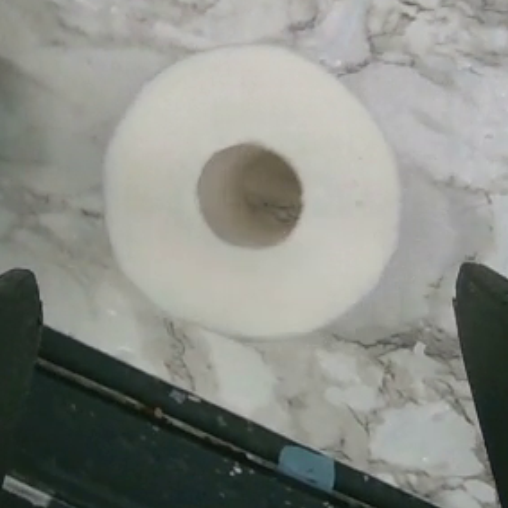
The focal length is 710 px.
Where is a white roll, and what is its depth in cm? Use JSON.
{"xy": [288, 135], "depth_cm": 25.6}
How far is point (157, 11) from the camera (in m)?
0.38
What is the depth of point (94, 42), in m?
0.38
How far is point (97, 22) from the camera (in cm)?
38.0
